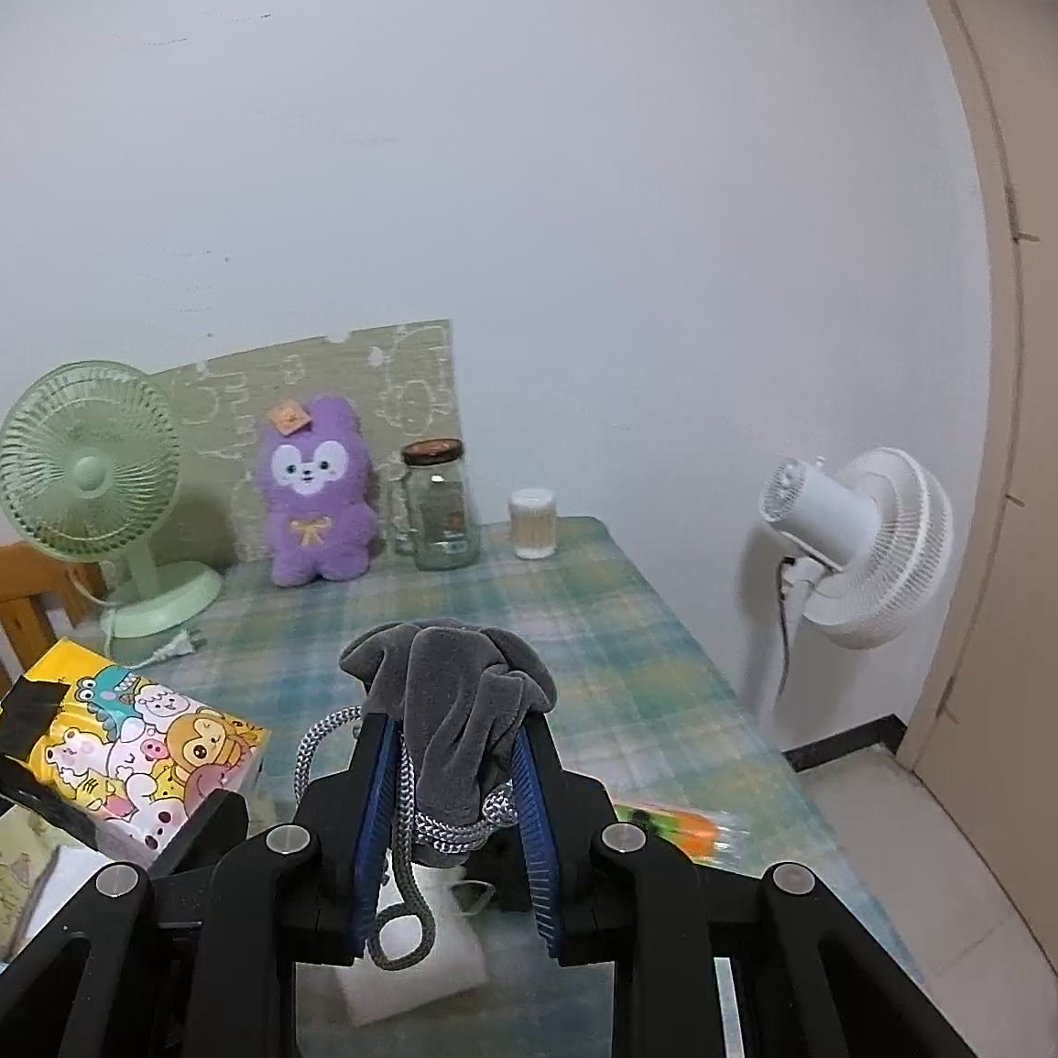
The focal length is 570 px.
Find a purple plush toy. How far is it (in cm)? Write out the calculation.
Pixel: (321, 526)
Edge pixels: (265, 495), (365, 484)
Size in the image = √((365 − 265)² + (495 − 484)²) = 101 px
Real size ≈ 12.0 cm
Depth = focal length × real size / size in the image = 570 × 12.0 / 101 = 67.7 cm
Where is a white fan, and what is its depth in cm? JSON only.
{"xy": [867, 526], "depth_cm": 58.7}
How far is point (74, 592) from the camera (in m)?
0.702
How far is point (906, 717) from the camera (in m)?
1.047
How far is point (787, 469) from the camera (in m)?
0.629
